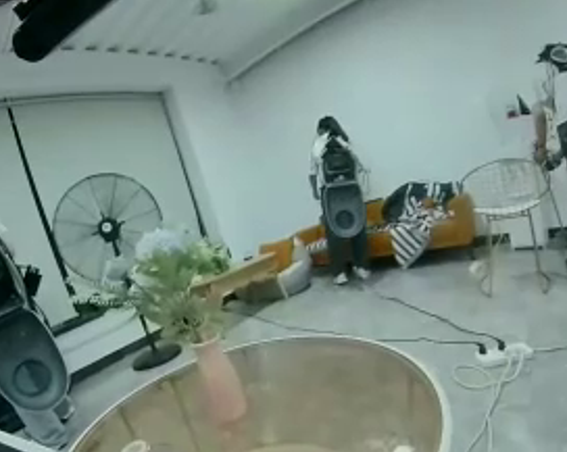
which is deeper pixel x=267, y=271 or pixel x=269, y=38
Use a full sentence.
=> Of pixel x=267, y=271 and pixel x=269, y=38, the one farther from the camera is pixel x=269, y=38.
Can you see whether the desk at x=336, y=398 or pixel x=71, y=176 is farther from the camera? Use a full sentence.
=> Between the desk at x=336, y=398 and pixel x=71, y=176, the one lying at greater depth is pixel x=71, y=176.
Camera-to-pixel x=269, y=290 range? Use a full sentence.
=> From the lens, pixel x=269, y=290 is about 2.89 m away.
